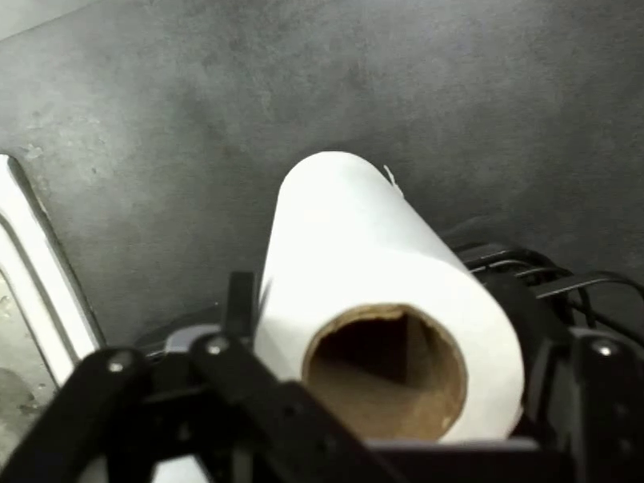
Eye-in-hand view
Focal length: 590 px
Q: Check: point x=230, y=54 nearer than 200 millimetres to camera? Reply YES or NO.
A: NO
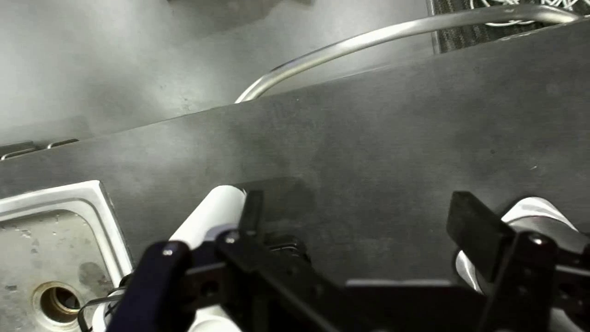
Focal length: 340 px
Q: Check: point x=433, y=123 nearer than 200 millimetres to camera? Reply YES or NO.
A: NO
